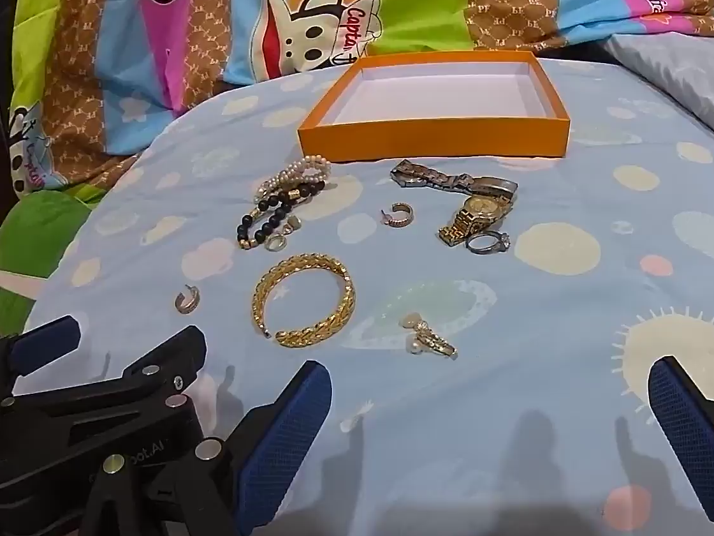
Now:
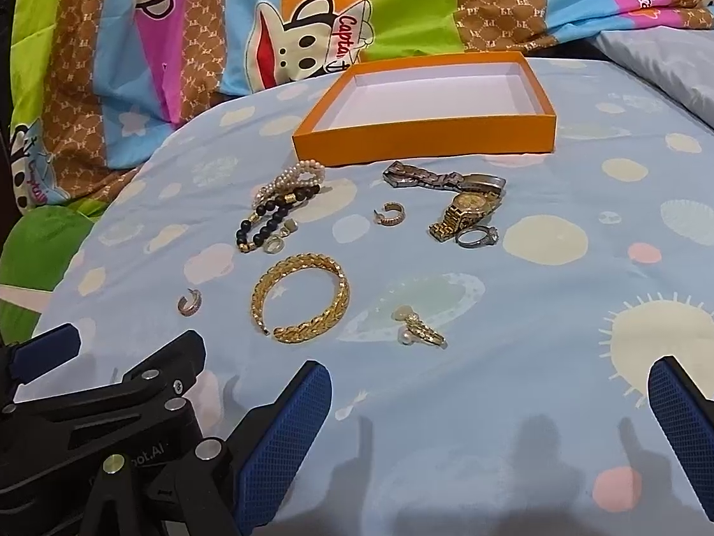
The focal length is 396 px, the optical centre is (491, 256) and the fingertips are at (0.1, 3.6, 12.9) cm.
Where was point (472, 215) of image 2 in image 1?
[483, 220]
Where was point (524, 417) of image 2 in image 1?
[530, 429]
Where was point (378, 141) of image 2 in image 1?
[386, 138]
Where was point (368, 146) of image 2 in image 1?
[375, 143]
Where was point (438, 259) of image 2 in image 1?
[448, 264]
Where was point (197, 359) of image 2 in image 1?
[198, 356]
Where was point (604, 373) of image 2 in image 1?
[616, 389]
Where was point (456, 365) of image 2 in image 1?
[464, 376]
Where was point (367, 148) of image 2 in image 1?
[374, 145]
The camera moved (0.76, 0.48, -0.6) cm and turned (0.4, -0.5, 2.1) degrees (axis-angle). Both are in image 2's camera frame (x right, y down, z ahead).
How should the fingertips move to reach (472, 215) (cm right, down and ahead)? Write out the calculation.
Match in image 1: (483, 220)
Lens distortion: small
Without the rotation = (483, 220) rotated by (-0.4, 0.5, -2.1) degrees = (485, 223)
Shift in x = 485 - 472 = 13 px
Pixels from centre = 485 - 491 = -6 px
Depth = (focal length * move right - pixels from centre * move ahead) / shift = (396 * 0.76 - (-6) * (-0.6)) / 13 = (300.96 - 3.6) / 13 = 297.36 / 13 = 22.9 cm
Right of the camera = (x - centre x) * depth / focal length = (472 - 491) * 22.9 / 396 = -1.1 cm
Down from the camera = (y - centre y) * depth / focal length = (215 - 256) * 22.9 / 396 = -2.4 cm
Offset = (right, down, depth) - fingertips = (-1.1, -2.4, 22.9) - (0.1, 3.6, 12.9) = (-1.2, -6.0, 10.0) cm
If I closed now, would that point be between the fingertips? no
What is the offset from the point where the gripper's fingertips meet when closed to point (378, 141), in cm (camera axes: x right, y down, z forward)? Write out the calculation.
Match in image 1: (386, 138)
Lens distortion: small
Without the rotation = (386, 138) rotated by (-0.4, 0.5, -2.1) degrees = (386, 145)
Shift in x = 386 - 378 = 8 px, too small to triangulate
Estimated depth ~ 28.4 cm
Right of the camera ~ -8.5 cm
Down from the camera ~ -8.7 cm
Offset = (right, down, depth) - fingertips = (-8.5, -8.7, 28.4) - (0.1, 3.6, 12.9) = (-8.6, -12.3, 15.5) cm
If I closed now, would that point be between the fingertips? no
